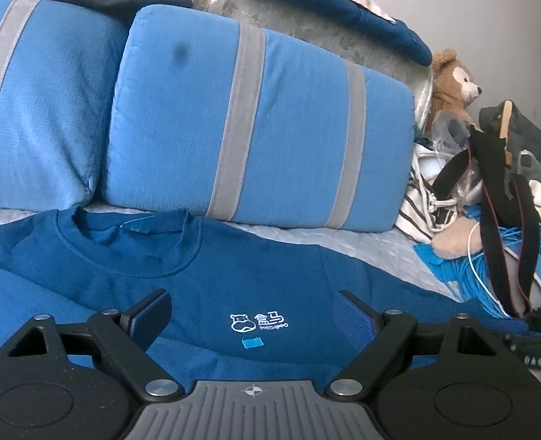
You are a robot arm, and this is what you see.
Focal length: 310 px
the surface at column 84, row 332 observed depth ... 3 inches
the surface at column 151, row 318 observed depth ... 4 inches
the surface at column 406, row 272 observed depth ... 20 inches
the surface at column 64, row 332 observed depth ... 3 inches
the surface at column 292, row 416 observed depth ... 2 inches
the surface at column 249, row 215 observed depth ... 19 inches
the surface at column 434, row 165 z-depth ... 25 inches
